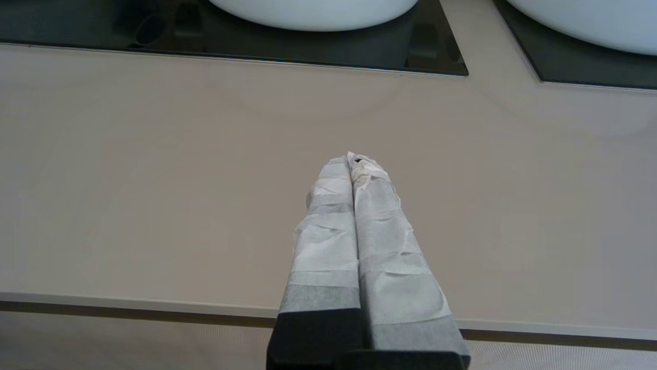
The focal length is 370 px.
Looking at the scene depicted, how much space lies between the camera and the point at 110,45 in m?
0.274

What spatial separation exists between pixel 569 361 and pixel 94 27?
0.381 m

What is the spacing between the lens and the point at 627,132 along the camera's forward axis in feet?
0.815

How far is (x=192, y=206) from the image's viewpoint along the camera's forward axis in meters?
0.189

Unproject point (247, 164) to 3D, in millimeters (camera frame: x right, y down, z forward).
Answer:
(-47, -11, 209)

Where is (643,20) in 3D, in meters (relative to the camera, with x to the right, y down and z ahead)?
(0.243, -0.126, 0.285)

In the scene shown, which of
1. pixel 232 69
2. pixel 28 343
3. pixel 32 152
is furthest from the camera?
pixel 232 69

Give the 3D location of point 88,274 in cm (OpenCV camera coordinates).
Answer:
(-10.8, 4.0, 16.1)

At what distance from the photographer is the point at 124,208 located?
0.185 metres

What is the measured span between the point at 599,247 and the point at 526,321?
6.5 centimetres

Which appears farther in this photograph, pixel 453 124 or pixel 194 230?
pixel 453 124

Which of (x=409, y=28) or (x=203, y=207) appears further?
(x=409, y=28)

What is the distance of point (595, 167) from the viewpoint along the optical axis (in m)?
0.226

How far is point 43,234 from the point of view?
0.173 m

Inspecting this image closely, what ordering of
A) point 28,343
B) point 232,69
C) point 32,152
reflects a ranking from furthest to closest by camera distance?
point 232,69
point 32,152
point 28,343

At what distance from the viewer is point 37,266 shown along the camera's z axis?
162mm

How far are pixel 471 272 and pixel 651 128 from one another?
188 millimetres

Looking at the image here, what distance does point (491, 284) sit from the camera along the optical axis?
0.172 m

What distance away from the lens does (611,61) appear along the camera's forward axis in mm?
301

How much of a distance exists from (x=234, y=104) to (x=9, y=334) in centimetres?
16.5

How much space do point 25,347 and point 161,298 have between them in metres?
0.067

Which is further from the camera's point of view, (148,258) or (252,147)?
(252,147)

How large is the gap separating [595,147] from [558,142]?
0.023 metres
